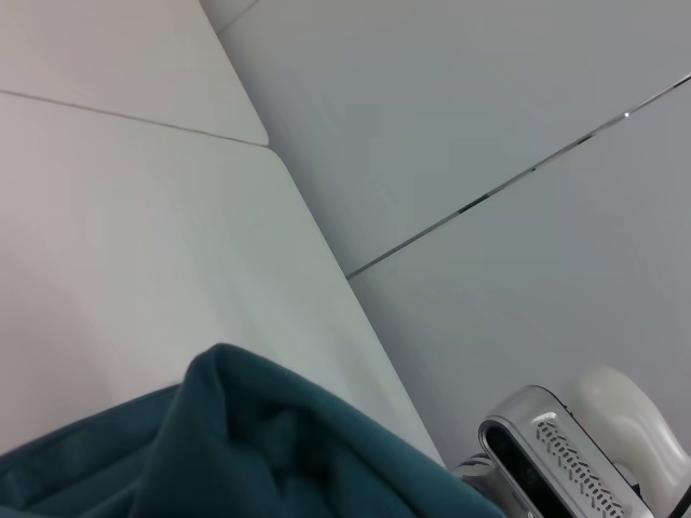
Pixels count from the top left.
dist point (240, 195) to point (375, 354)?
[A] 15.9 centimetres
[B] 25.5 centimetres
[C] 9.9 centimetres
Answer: [B]
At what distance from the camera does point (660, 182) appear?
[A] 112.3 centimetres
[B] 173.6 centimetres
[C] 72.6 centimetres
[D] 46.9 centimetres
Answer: [C]
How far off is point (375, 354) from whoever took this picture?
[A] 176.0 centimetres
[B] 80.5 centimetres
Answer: [B]
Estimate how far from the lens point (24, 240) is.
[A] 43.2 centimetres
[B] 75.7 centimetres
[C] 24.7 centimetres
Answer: [A]
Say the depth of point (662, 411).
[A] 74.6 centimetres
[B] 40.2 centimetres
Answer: [A]
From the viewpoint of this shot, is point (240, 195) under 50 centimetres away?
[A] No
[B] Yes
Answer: [A]
